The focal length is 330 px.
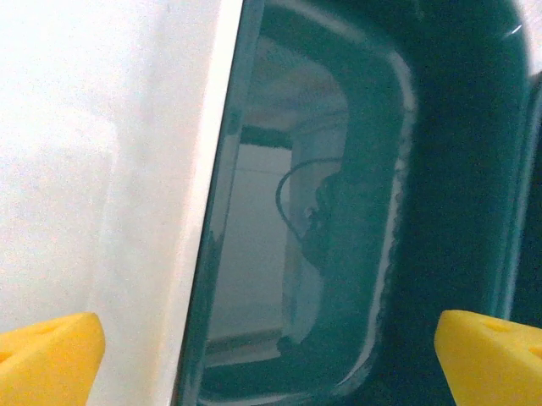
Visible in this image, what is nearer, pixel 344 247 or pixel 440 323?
pixel 440 323

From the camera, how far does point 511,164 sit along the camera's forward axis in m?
0.173

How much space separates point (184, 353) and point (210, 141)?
5.6 centimetres

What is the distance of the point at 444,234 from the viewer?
195 millimetres

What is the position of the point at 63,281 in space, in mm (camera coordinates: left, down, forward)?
(77, 30, 126)

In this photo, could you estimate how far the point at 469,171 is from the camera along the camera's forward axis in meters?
0.189

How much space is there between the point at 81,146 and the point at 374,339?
0.198m

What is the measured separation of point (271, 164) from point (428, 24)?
0.112m

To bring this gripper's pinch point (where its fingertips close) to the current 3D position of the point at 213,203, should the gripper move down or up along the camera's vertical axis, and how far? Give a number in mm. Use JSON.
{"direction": "up", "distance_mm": 35}

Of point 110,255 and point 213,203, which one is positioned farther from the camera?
point 110,255

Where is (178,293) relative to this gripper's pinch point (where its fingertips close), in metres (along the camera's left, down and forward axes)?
(0.023, -0.012, -0.007)

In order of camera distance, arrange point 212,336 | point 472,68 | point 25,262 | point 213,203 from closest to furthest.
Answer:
point 213,203, point 25,262, point 212,336, point 472,68

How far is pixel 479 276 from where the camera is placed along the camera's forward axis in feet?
0.579

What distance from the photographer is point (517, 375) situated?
6.5 centimetres

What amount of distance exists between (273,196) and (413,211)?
99 mm

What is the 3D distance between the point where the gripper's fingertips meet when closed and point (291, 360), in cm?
11.0

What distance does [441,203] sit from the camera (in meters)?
0.199

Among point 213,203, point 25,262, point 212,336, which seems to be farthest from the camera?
point 212,336

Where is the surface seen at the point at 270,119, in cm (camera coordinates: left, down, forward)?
(-0.2, -4.3, 16.9)

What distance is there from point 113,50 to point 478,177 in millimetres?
192

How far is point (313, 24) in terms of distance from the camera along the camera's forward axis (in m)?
0.176

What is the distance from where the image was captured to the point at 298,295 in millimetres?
187

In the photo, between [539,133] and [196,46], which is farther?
[539,133]

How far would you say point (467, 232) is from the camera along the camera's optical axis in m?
0.185

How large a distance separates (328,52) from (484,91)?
0.090 metres

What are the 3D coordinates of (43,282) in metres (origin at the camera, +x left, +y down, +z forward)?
(0.083, 0.029, 0.123)

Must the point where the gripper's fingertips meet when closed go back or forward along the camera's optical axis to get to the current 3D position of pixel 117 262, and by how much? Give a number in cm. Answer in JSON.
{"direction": "forward", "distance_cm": 3.8}
